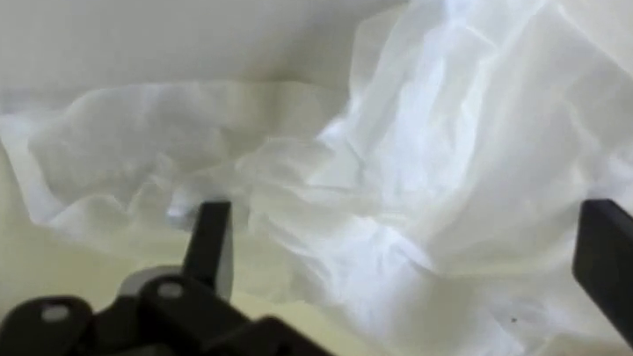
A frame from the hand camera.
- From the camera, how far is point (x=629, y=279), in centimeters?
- The camera is 14.1 cm from point (x=629, y=279).
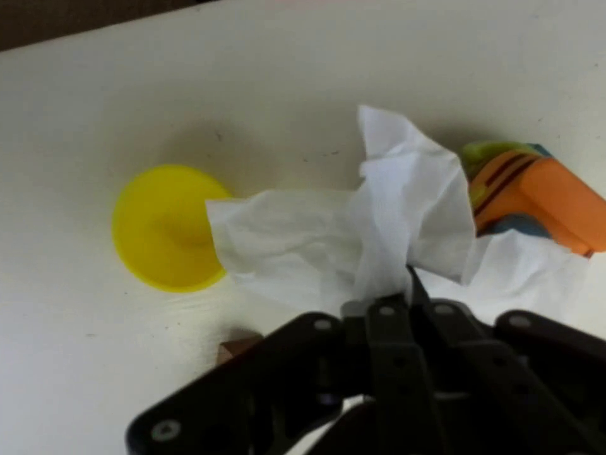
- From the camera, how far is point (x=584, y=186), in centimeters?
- The camera is 18.1 cm from point (x=584, y=186).
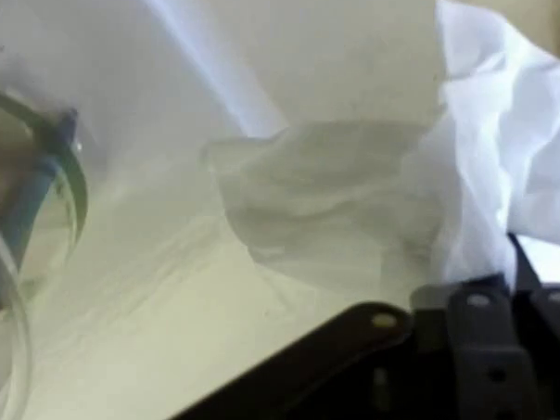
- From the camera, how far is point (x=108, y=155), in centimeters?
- The camera is 23.7 cm from point (x=108, y=155).
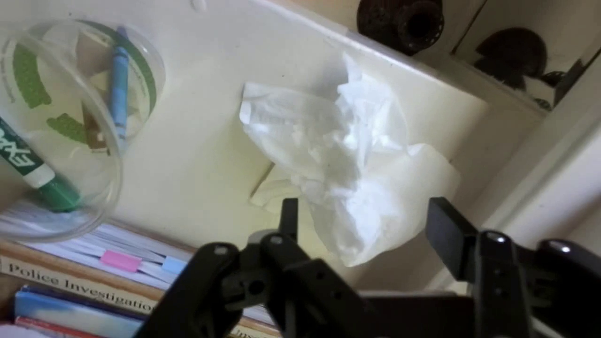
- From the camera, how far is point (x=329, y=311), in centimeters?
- The camera is 8.1 cm from point (x=329, y=311).
